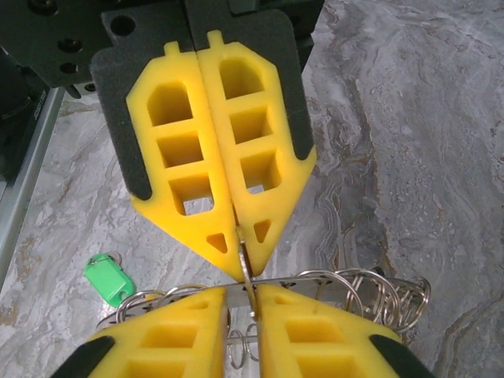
Q1. If the wrist camera were remounted upside down, on which side of the gripper would the green key seen at (110, 281) show up in its photos, left or right?
A1. right

Q2. During a right-to-left gripper sweep in the camera's view, is the green key seen at (110, 281) reached before or after the gripper's present spot?
A2. after

